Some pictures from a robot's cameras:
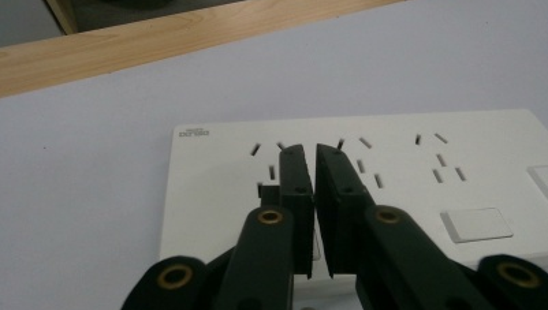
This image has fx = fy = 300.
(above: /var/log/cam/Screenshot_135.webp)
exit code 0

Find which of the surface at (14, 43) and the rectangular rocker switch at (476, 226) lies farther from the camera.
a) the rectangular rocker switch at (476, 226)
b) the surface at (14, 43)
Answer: b) the surface at (14, 43)
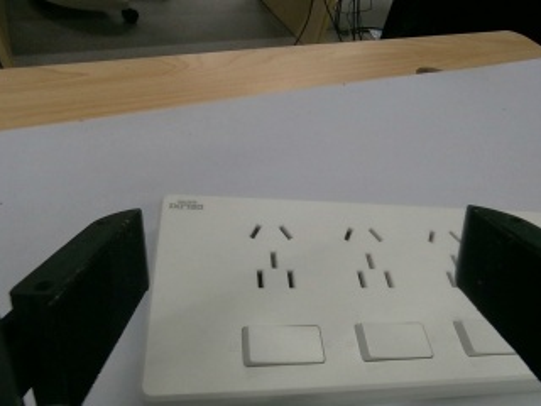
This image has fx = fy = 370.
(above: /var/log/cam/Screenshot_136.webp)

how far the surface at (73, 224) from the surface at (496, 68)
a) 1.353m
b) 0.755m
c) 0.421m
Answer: c) 0.421m
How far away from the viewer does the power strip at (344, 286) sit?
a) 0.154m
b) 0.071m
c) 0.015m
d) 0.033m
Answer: a) 0.154m
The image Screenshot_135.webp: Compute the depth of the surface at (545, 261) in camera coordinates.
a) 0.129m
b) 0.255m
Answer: a) 0.129m
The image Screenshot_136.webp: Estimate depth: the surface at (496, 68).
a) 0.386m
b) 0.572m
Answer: a) 0.386m
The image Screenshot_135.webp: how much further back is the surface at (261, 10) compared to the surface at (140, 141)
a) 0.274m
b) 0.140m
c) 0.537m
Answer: b) 0.140m
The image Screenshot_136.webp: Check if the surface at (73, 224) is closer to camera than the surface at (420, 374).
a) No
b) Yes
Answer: a) No
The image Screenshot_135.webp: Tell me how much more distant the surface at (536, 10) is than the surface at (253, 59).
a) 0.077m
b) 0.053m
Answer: a) 0.077m
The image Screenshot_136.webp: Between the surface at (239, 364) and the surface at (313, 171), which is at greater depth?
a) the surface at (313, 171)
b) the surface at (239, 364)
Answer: a) the surface at (313, 171)
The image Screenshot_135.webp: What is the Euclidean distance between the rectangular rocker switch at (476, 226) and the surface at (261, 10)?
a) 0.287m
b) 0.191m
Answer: a) 0.287m
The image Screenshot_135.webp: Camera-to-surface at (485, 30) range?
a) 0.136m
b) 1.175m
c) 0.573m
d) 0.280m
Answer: d) 0.280m
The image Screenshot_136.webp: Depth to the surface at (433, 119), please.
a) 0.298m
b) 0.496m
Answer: a) 0.298m
